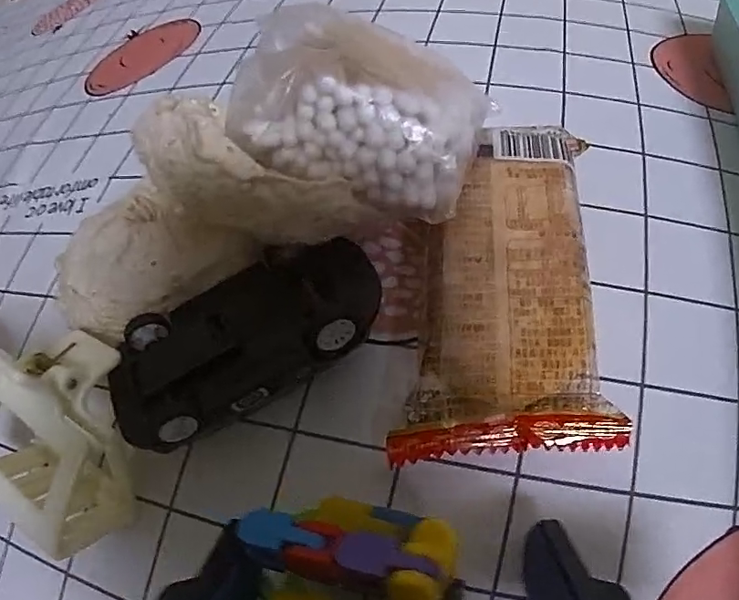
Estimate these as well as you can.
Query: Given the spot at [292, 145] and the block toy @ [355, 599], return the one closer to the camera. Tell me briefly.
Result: Going with the block toy @ [355, 599].
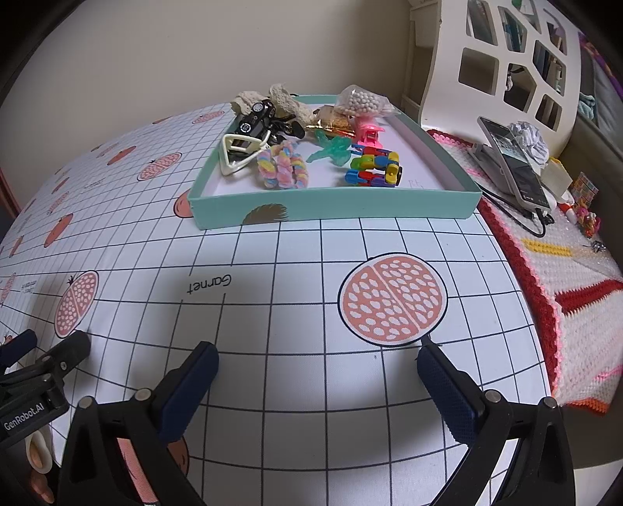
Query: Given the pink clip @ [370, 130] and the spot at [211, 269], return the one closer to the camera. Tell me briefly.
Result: Going with the spot at [211, 269].
